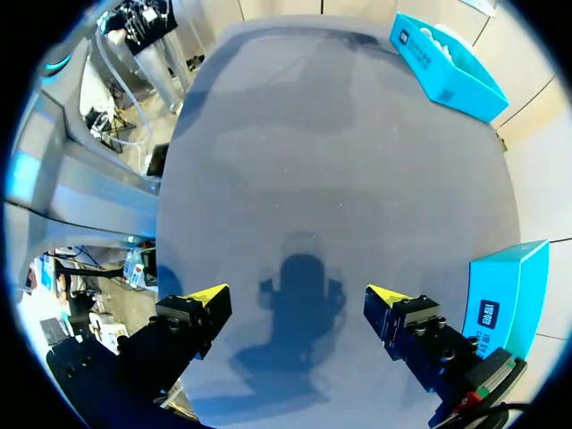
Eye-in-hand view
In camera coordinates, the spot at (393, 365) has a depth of 9.6 inches.
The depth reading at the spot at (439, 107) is 12.8 inches.
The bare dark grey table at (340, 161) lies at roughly 12.1 inches from the camera.
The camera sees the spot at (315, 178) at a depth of 12.0 inches.
